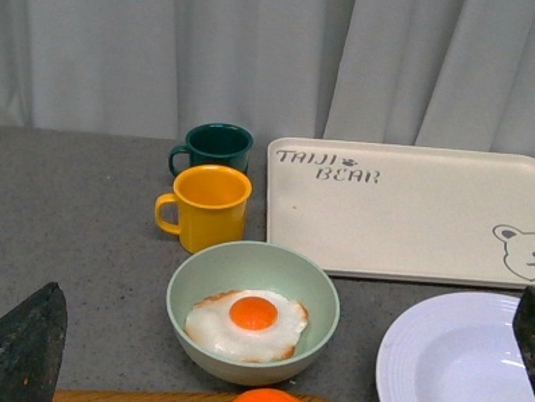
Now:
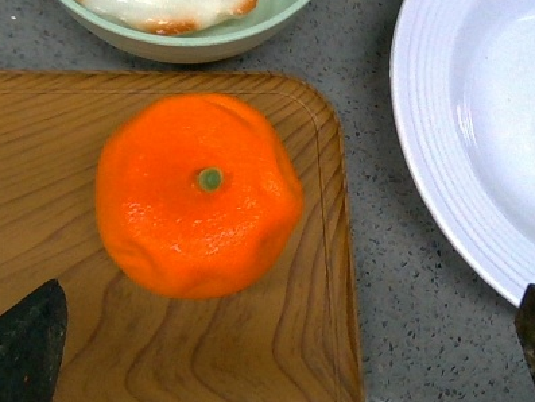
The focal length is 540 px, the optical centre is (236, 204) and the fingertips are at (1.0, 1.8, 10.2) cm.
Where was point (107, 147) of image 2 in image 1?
out of view
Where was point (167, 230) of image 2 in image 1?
out of view
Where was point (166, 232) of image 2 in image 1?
out of view
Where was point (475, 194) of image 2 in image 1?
out of view
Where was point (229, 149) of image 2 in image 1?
out of view
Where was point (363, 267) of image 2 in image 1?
out of view
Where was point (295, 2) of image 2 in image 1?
[315, 347]
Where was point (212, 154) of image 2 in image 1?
out of view
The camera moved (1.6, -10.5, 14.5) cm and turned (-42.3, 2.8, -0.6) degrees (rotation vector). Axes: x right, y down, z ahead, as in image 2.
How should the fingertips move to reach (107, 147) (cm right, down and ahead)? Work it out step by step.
In image 1: out of view, so can't triangulate
Estimated depth ≈ 18.5 cm
Right of the camera = (x − centre x) × depth / focal length = (107 − 236) × 18.5 / 540 = -4.4 cm
Down from the camera = (y − centre y) × depth / focal length = (147 − 204) × 18.5 / 540 = -2.0 cm
Offset = (right, down, depth) − fingertips = (-4.4, -2.0, 18.5) − (1.0, 1.8, 10.2) = (-5.4, -3.8, 8.3) cm
Between the fingers? no
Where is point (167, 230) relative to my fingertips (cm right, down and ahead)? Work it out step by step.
In image 1: out of view, so can't triangulate
Estimated depth ≈ 17.0 cm
Right of the camera = (x − centre x) × depth / focal length = (167 − 236) × 17.0 / 540 = -2.2 cm
Down from the camera = (y − centre y) × depth / focal length = (230 − 204) × 17.0 / 540 = 0.8 cm
Offset = (right, down, depth) − fingertips = (-2.2, 0.8, 17.0) − (1.0, 1.8, 10.2) = (-3.2, -1.0, 6.8) cm
Between the fingers? no
